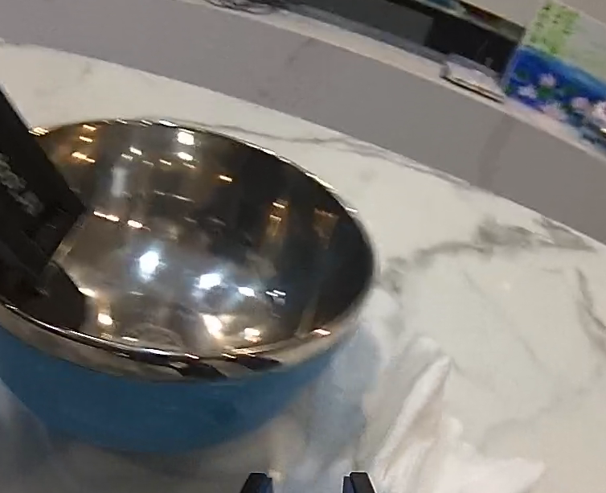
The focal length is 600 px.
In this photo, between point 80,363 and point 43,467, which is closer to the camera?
point 80,363

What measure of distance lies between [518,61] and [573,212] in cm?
41.5

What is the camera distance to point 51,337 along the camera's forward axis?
0.406ft

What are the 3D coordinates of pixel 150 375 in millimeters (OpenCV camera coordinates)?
(-34, 28, 127)

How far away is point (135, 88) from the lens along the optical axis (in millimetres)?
464

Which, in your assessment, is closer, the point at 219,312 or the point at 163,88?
the point at 219,312

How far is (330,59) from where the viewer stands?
1.347m

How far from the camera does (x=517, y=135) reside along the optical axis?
4.317 feet

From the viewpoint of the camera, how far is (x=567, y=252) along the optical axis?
17.09 inches

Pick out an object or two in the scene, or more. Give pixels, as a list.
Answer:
- crumpled white tissue [441,445]

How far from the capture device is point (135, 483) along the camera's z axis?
0.558 ft

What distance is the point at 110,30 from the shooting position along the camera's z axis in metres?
1.417

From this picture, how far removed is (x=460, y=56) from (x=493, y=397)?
57.96 inches

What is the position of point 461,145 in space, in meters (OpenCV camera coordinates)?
(0.365, -0.242, 1.359)

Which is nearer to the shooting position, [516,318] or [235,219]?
[235,219]

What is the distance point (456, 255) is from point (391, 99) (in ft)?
3.458

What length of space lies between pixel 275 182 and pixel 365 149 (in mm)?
278

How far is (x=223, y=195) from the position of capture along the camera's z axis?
214 mm
